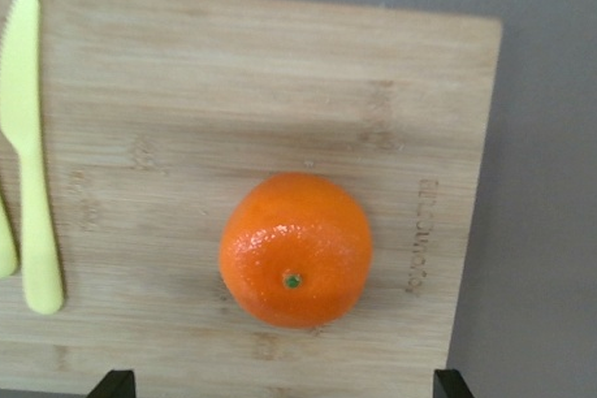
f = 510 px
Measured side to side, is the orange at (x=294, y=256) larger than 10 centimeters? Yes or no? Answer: no
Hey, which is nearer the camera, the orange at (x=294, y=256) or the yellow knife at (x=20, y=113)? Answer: the orange
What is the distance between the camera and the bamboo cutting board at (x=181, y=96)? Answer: 25.8 centimeters
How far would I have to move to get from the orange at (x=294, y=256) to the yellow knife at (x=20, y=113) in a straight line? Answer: 16.2 centimeters
